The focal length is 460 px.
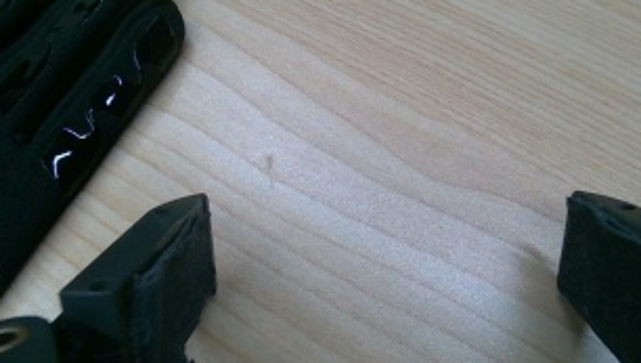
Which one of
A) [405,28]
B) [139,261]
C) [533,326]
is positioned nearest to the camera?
[139,261]

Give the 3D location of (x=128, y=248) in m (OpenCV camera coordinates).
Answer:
(-0.029, 0.010, 0.070)

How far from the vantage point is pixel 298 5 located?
5.88 inches

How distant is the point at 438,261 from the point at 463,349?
0.020 meters

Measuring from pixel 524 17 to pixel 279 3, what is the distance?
0.261ft

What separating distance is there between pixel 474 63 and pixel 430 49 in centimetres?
1.4

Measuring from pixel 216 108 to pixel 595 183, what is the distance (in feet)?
0.339

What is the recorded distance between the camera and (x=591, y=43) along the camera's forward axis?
5.38 inches

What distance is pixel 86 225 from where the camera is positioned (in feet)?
0.372

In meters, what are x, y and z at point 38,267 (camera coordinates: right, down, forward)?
(-0.065, 0.020, 0.109)

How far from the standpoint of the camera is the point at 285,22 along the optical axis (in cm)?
14.6

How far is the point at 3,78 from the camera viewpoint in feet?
0.405

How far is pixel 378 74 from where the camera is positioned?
13.3 centimetres

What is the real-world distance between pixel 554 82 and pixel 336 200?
2.93 inches

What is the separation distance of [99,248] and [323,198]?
0.054 m

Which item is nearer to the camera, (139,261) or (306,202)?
(139,261)

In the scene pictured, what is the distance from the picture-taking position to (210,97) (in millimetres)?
132

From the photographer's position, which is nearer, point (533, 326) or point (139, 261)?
point (139, 261)

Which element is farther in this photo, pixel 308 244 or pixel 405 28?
pixel 405 28

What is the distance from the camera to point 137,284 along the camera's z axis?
2.48 inches

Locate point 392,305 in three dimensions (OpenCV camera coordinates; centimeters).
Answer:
(1.6, 2.7, 10.0)

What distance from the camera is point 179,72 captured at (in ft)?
0.449

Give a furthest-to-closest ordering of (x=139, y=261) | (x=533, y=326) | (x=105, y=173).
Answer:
(x=105, y=173) > (x=533, y=326) > (x=139, y=261)
